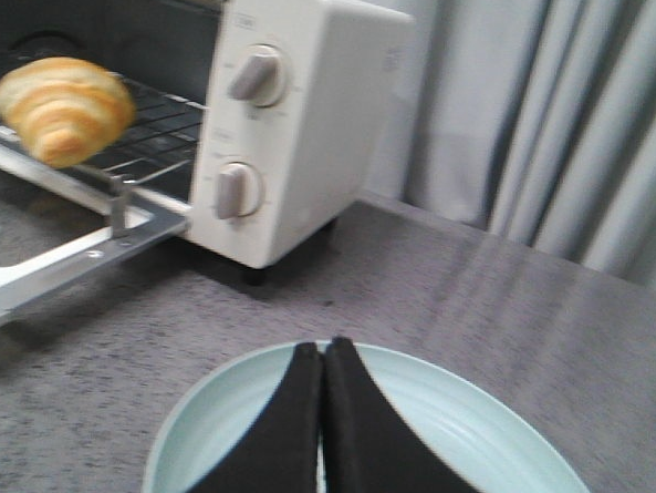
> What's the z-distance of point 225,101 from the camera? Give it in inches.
13.3 in
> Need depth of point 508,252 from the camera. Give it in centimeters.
59.4 cm
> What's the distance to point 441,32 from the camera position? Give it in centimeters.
62.2 cm
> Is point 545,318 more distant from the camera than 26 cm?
Yes
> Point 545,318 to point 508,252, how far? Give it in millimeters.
135 mm
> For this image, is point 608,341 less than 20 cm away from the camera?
No
